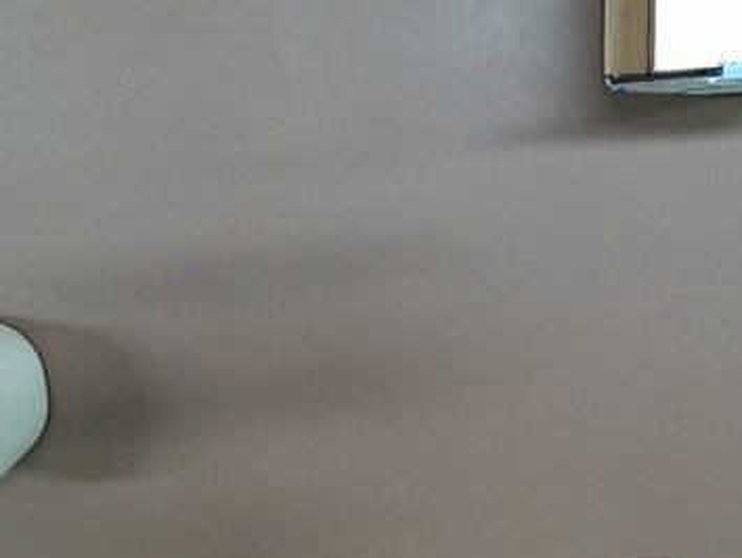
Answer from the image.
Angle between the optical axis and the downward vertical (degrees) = 13
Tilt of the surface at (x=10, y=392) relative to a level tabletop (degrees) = 86
